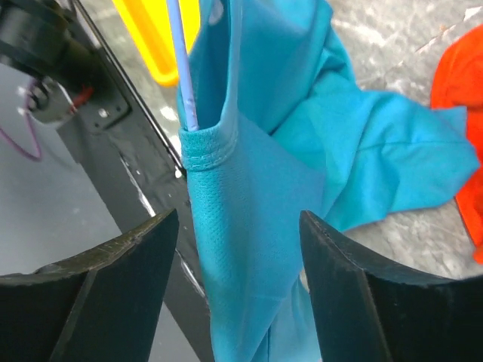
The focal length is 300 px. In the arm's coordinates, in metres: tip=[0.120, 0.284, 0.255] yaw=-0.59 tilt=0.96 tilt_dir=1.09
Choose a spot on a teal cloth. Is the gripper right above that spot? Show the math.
Teal cloth: at (292, 139)
Going straight down, the gripper lands at: (236, 216)
Offset right in the image ≈ 0.026 m
Offset up in the image ≈ 0.080 m
Image right, in the arm's axes = (cos(yaw), sin(yaw)) = (cos(-0.59), sin(-0.59)) = (0.831, -0.556)
Image up, in the arm's axes = (-sin(yaw), cos(yaw)) = (0.556, 0.831)
Move = offset right · image right + offset up · image up = 0.026 · (0.831, -0.556) + 0.080 · (0.556, 0.831) = (0.066, 0.052) m
New position = tip + move = (0.120, 0.284) + (0.066, 0.052) = (0.186, 0.336) m
Distance to move = √(0.066² + 0.052²) = 0.084 m
Lined up (within 0.02 m)? 0.084 ≥ 0.02, so no
